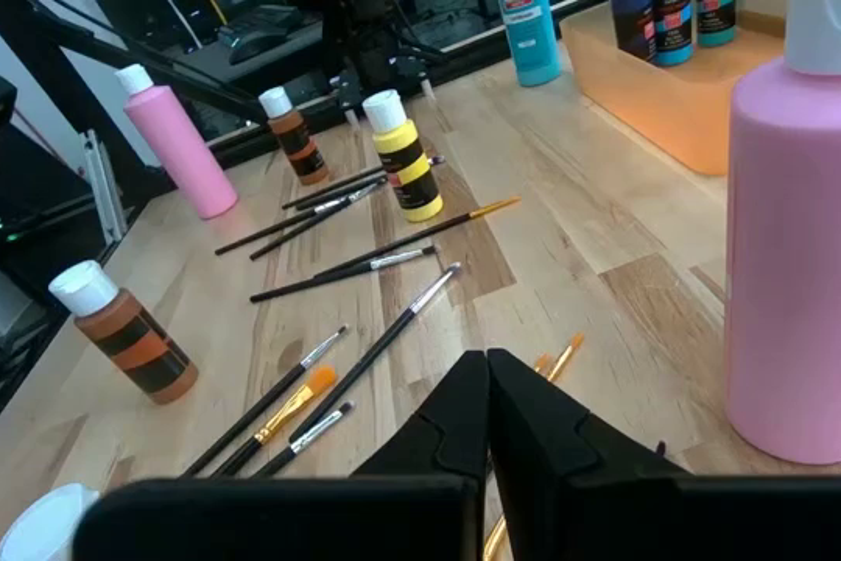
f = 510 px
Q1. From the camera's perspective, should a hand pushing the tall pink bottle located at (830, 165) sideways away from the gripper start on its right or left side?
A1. left

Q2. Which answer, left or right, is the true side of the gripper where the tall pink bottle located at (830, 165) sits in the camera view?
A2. right

